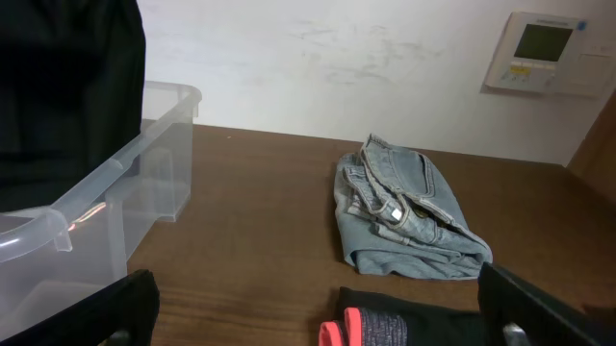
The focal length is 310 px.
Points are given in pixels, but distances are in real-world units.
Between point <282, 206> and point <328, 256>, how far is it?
Looks like 102 mm.
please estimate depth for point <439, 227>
Estimated at 362 mm.
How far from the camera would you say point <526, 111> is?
Point <526, 111> sits about 600 mm away.
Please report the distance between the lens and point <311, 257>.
I'd estimate 340 mm.
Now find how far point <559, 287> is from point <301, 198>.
It comes to 315 mm.
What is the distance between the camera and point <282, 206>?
Its depth is about 415 mm.
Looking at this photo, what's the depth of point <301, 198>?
The depth is 436 mm.
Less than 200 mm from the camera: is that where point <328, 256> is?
no
